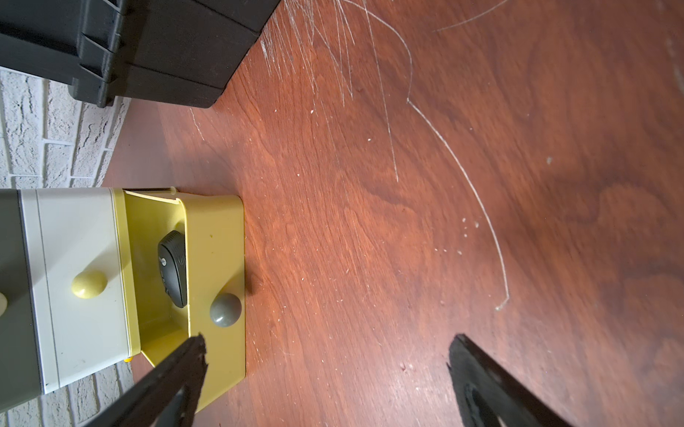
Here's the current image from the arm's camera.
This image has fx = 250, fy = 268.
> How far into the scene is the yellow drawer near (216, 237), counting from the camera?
9.0 inches
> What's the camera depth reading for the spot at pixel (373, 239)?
6.4 inches
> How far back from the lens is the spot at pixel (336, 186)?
6.9 inches
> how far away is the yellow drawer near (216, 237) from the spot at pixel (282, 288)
3.0 inches
